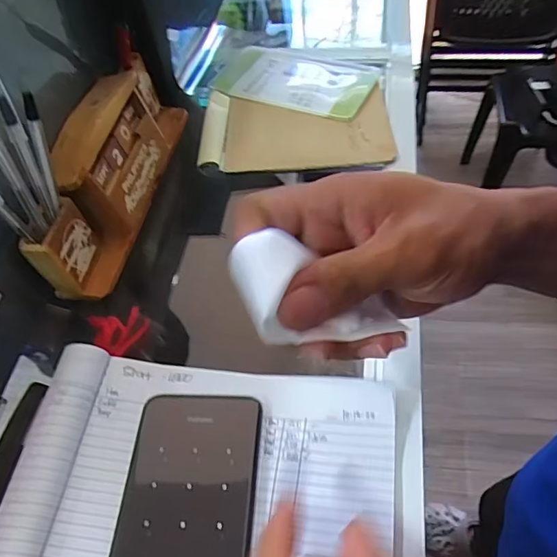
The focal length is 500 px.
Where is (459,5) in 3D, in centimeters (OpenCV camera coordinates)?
(66.0, -99.7, 179.5)

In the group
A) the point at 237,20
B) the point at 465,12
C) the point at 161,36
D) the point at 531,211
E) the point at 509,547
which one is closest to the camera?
the point at 531,211

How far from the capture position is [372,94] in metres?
0.502

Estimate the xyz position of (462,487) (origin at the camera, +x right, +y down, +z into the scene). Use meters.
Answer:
(0.486, 0.553, 1.275)

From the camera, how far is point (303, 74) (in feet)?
1.811

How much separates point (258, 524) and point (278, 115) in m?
0.374

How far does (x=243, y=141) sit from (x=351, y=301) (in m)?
0.312

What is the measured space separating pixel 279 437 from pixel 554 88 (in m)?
1.538

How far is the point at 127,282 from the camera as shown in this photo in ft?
1.543

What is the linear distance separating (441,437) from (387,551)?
120.5 cm

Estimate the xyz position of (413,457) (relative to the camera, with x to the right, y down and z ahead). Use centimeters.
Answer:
(8.4, 11.2, 30.4)

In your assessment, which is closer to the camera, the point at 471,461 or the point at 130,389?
the point at 130,389

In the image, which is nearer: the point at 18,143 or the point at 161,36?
the point at 18,143

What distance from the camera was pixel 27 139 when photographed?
0.328 metres

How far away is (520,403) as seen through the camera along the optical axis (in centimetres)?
137.3

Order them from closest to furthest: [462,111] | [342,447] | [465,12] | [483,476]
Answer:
1. [342,447]
2. [483,476]
3. [465,12]
4. [462,111]

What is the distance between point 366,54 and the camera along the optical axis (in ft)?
6.174

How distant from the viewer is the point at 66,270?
0.373 m

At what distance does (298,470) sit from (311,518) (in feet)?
0.093

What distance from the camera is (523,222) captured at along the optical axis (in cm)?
24.3

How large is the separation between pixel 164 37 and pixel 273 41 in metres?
0.629

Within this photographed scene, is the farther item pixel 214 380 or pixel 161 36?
pixel 161 36

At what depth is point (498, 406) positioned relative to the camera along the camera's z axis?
1.381 m
